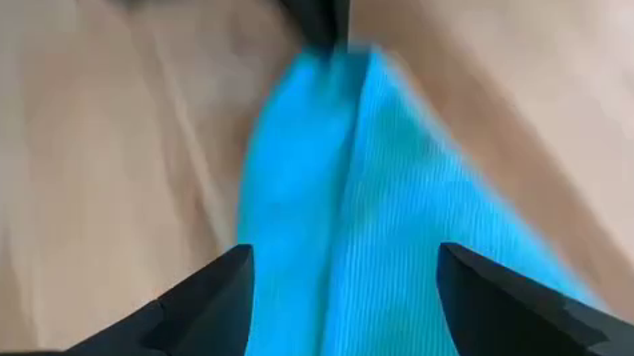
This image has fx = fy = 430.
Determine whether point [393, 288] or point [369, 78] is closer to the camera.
Point [393, 288] is closest.

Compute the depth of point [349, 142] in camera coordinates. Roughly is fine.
Maybe 24 cm.

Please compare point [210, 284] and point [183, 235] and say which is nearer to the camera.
Point [210, 284] is closest.

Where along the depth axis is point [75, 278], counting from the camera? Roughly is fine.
The camera is 21 cm from point [75, 278].

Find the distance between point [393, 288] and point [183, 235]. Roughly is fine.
Best guess: 11 cm.

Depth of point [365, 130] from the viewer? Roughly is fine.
About 24 cm.

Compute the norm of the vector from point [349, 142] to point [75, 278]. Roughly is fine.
Roughly 16 cm in a straight line.

